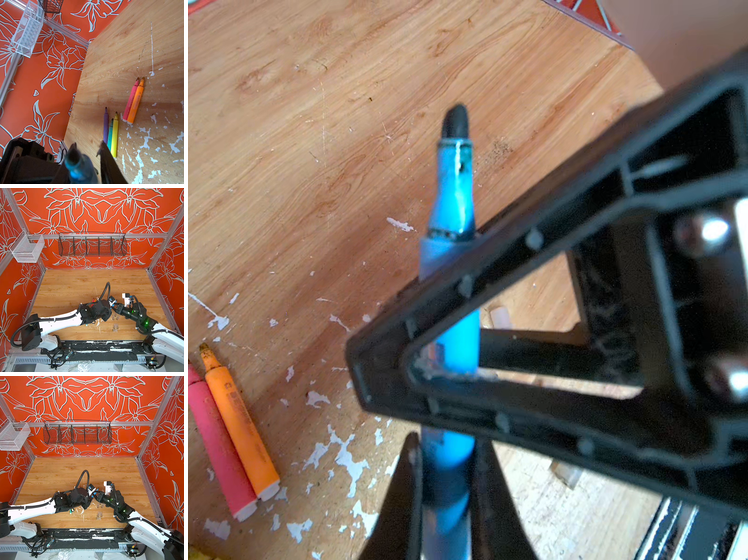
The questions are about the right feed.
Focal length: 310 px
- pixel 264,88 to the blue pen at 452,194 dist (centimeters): 41.4
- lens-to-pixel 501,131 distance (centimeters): 35.3
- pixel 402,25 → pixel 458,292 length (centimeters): 47.1
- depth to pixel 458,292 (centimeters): 6.2
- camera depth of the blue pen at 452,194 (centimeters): 6.5
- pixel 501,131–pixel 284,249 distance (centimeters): 25.6
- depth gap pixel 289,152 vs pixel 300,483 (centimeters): 9.2
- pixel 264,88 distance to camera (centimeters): 34.4
